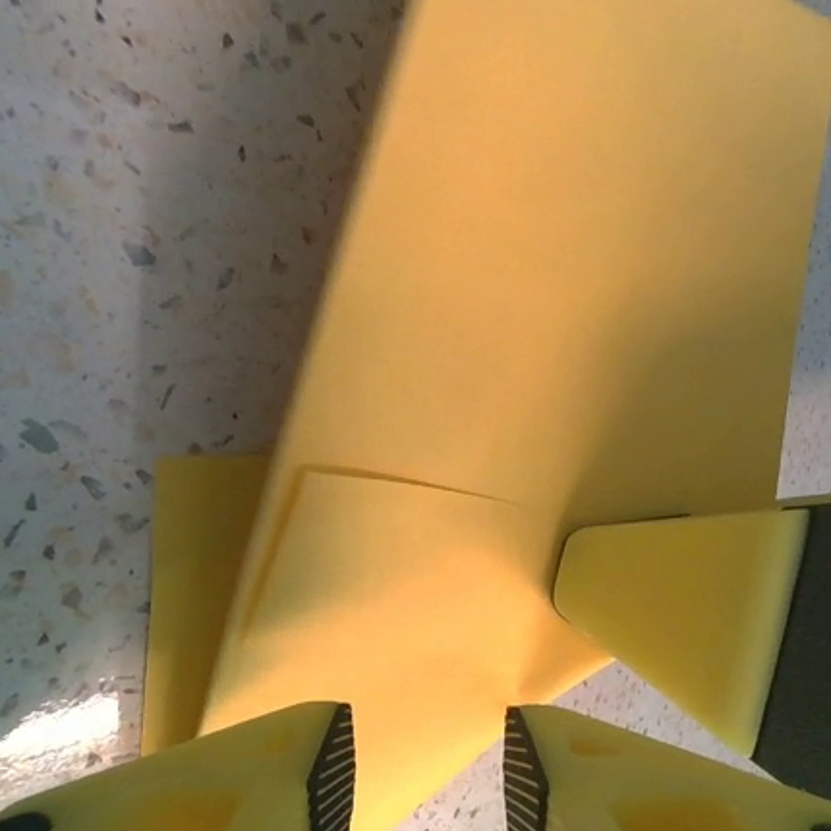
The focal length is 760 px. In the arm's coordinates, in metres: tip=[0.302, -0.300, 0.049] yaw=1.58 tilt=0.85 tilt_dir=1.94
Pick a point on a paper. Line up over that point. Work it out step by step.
Paper: pixel (574, 348)
Where the gripper would land: (312, 676)
Offset right in the image ≈ 0.042 m
Offset up in the image ≈ 0.046 m
Image right, in the arm's axes = (cos(yaw), sin(yaw)) = (cos(1.58), sin(1.58)) = (-0.009, 1.000)
Image up, in the arm's axes = (-sin(yaw), cos(yaw)) = (-1.000, -0.009)
Move = offset right × image right + offset up × image up = 0.042 × (-0.009, 1.000) + 0.046 × (-1.000, -0.009) = (-0.046, 0.042) m
Goal = tip + move = (0.302, -0.300) + (-0.046, 0.042) = (0.256, -0.258) m
Length of the move = √((-0.046)² + 0.042²) = 0.062 m
Already lined up (within 0.02 m)? 0.062 ≥ 0.02, so no
